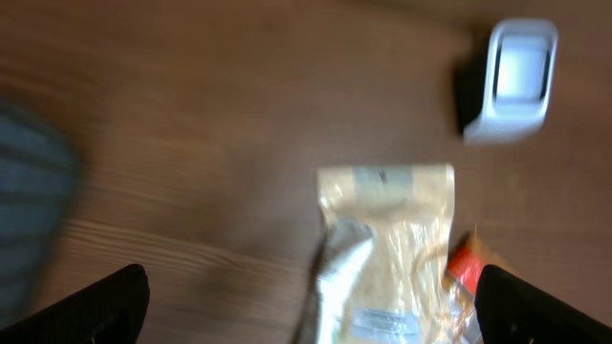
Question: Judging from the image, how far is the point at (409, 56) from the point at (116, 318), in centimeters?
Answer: Looks like 46 centimeters.

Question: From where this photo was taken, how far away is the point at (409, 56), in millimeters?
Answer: About 445 millimeters.

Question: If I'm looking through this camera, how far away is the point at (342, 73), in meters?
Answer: Its depth is about 0.43 meters.

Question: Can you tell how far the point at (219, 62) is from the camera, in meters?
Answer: It's about 0.41 meters away.

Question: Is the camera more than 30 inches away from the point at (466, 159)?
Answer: No.

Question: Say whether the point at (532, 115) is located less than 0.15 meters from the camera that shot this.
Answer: No.

